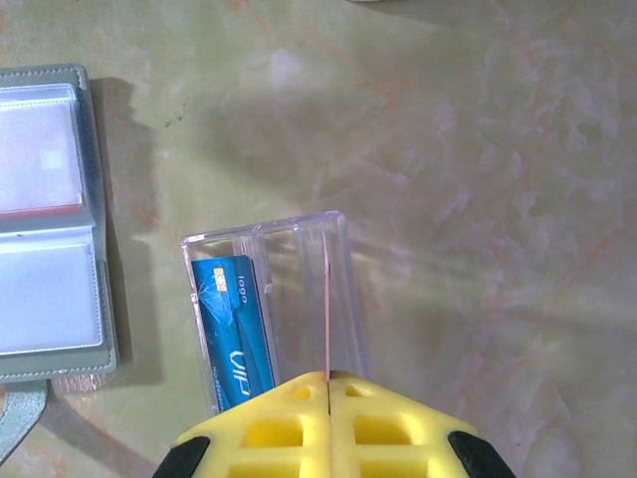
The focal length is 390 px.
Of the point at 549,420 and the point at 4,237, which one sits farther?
the point at 549,420

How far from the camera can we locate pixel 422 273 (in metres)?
0.21

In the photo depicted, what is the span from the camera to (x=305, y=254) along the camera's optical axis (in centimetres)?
20.6

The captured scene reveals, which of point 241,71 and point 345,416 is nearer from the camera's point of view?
point 345,416

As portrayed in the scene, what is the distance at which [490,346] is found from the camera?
0.692ft

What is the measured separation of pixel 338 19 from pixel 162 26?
0.09 meters

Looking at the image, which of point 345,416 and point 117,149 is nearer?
point 345,416

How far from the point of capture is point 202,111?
20.3 centimetres

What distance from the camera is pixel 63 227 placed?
193 millimetres

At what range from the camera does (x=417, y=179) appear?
207 millimetres

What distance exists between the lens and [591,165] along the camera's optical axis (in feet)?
0.68

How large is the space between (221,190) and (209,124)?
0.04 meters

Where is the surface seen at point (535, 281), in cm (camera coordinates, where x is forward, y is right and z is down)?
(21.0, 11.7, 2.3)

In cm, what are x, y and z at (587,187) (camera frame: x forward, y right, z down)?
(20.9, 14.5, -2.8)

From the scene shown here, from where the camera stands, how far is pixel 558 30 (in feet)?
0.67

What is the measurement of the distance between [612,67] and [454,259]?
0.438 ft

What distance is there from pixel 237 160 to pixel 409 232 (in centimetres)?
9.9

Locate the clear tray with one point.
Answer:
[261,227]
